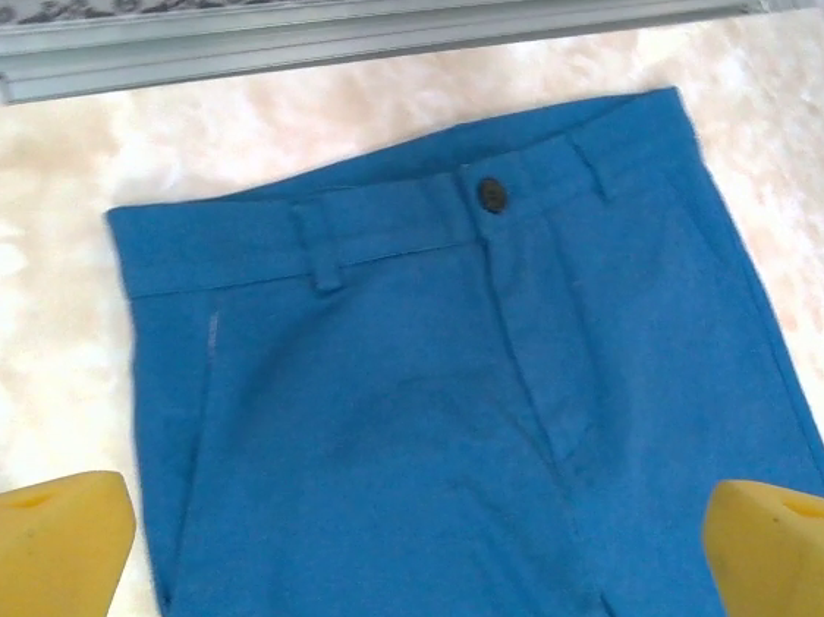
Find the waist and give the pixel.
398,222
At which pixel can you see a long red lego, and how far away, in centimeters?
not visible
